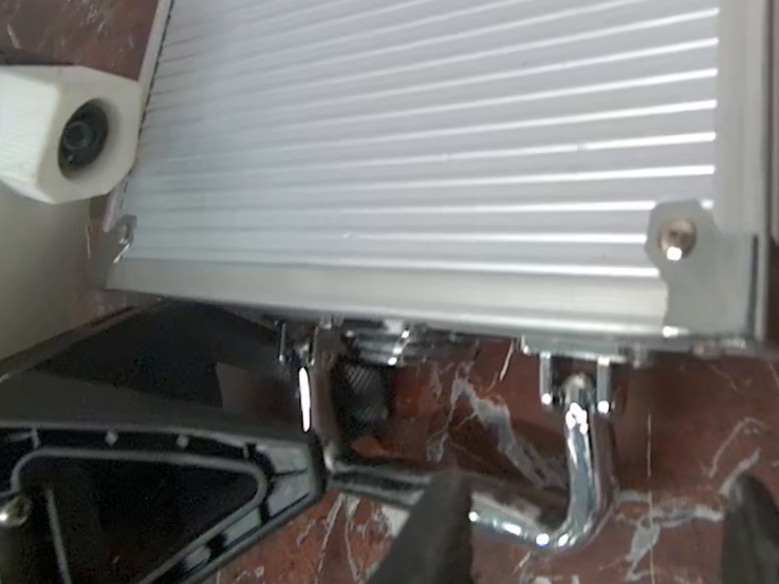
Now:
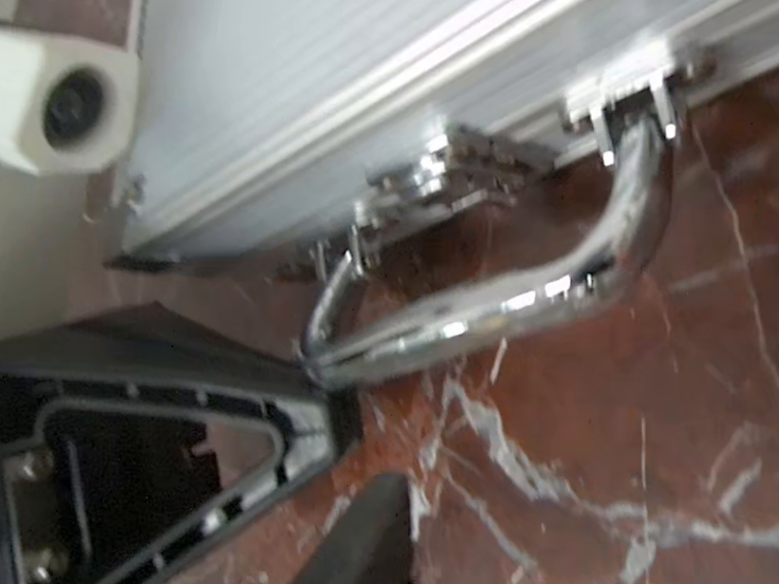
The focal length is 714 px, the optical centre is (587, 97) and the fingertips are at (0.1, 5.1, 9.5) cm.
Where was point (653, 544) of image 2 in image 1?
[658, 527]
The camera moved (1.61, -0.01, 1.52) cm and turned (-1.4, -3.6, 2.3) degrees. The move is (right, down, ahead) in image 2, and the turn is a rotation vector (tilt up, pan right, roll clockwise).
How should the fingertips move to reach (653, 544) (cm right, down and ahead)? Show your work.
In image 1: (658, 527)
Lens distortion: small
Corrected for the turn = (658, 527) rotated by (1.4, 3.6, -2.3) degrees = (719, 503)
Shift in x = 719 - 653 = 66 px
Pixels from centre = 719 - 587 = 132 px
Depth = (focal length * move right - pixels from centre * move ahead) / shift = (714 * 1.61 - 132 * 1.52) / 66 = (1149.54 - 200.64) / 66 = 948.9 / 66 = 14.4 cm
Right of the camera ≈ 1.3 cm
Down from the camera ≈ 8.4 cm
Offset = (right, down, depth) - fingertips = (1.3, 8.4, 14.4) - (0.1, 5.1, 9.5) = (1.2, 3.3, 4.9) cm
Would closing now pinch that exact spot? no
